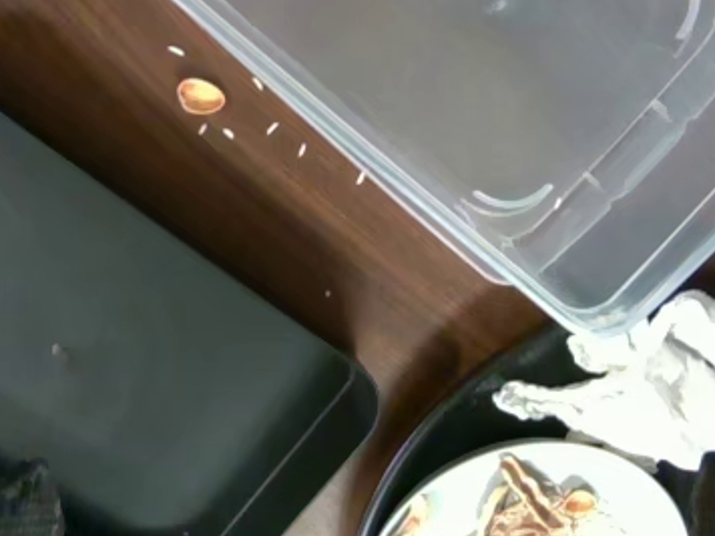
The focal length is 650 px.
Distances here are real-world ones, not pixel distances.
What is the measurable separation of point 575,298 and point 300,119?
14.9 centimetres

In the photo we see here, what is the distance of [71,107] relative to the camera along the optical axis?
298mm

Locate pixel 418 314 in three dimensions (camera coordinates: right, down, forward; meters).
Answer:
(0.032, 0.024, 0.333)

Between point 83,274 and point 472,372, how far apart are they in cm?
19.5

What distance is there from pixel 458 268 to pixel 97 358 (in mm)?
185

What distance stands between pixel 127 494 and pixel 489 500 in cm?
19.2

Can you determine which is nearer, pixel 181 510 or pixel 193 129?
pixel 193 129

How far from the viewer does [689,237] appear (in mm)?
228

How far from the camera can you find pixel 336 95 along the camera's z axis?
0.983 feet

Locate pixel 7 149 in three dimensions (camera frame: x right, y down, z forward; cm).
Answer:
(-15.8, -5.3, 29.7)

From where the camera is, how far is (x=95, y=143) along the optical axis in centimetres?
30.2

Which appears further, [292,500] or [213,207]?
[292,500]

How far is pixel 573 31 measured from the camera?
299mm

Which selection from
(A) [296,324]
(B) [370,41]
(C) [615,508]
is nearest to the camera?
(B) [370,41]

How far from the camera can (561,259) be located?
312 mm

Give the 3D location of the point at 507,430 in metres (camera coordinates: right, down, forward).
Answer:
(0.081, 0.087, 0.348)

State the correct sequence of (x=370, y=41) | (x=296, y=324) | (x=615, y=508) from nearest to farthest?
(x=370, y=41), (x=296, y=324), (x=615, y=508)

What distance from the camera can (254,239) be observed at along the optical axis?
0.318m

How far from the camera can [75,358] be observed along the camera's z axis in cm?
32.5

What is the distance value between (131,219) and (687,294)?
26.7cm

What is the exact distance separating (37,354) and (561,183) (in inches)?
10.60

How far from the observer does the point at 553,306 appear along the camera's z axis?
227mm

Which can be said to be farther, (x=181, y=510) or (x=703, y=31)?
(x=181, y=510)
